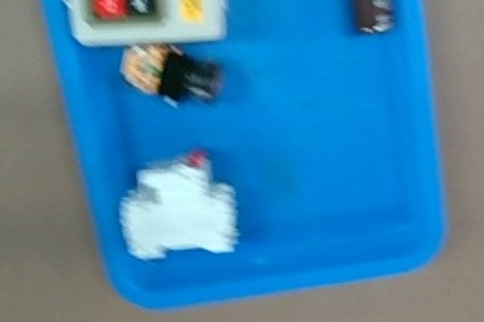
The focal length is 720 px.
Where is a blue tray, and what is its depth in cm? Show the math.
Pixel: (317, 131)
Endpoints: (64, 92), (425, 42)
Apparent size = sqrt((425 - 64)^2 + (92 - 42)^2) = 364 px
Real size ≈ 26.3 cm
Distance = focal length * real size / apparent size = 720 * 26.3 / 364 = 52.0 cm
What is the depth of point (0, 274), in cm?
58.4
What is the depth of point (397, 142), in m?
0.571
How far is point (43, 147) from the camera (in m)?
0.558
